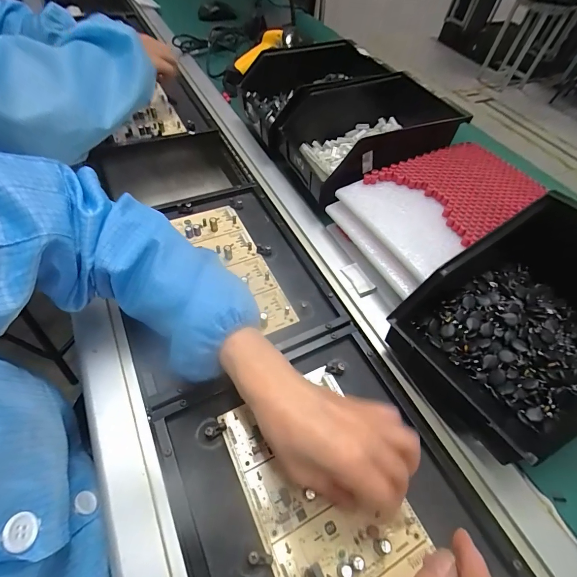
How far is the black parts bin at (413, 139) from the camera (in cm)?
51.2
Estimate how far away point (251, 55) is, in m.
0.72
